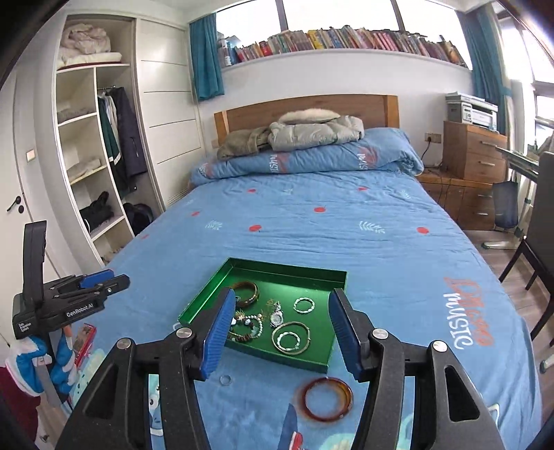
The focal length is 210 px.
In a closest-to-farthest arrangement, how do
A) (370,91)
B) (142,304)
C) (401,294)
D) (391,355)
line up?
(391,355) → (401,294) → (142,304) → (370,91)

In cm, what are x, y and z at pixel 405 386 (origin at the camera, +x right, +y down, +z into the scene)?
(19.0, 23.0, 22.5)

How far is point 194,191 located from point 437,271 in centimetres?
136.7

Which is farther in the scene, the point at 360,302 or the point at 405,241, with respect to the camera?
the point at 405,241

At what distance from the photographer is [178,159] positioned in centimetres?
155.1

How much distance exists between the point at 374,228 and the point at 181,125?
5.724 feet

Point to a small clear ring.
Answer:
(225, 381)

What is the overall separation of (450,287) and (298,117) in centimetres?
129.8

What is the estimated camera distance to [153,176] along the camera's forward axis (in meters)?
1.336

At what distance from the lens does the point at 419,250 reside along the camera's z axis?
0.501m

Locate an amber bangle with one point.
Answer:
[326, 398]

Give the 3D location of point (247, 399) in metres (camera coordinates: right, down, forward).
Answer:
(-0.053, 0.251, 0.254)

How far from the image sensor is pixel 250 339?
0.354 m

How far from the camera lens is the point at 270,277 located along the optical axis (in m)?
0.494

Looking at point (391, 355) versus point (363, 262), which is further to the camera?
point (363, 262)

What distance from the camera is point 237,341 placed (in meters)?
0.347

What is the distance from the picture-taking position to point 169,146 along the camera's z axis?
1429mm

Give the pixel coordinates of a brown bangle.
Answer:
[247,293]

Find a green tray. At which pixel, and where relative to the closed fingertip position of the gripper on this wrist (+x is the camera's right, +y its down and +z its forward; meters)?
(204,294), offset (-0.175, 0.095, 0.316)

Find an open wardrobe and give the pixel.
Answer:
[94, 166]

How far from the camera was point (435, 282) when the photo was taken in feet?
1.288

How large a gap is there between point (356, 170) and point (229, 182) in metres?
0.801
